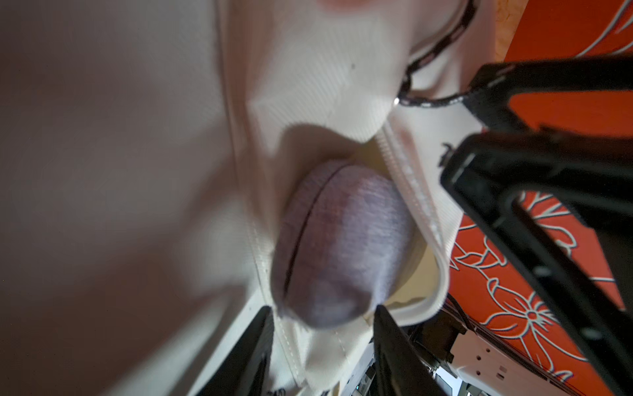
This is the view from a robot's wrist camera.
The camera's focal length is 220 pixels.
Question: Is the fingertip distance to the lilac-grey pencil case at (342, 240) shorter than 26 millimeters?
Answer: No.

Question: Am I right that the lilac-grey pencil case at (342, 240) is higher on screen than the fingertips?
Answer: Yes.

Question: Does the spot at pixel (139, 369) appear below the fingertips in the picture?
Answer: Yes.

